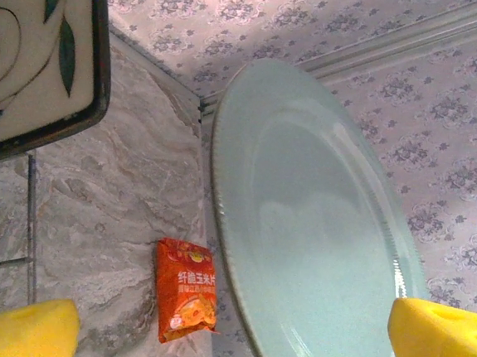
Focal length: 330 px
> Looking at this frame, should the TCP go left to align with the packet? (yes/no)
yes
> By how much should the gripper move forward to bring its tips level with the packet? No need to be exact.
around 28 cm
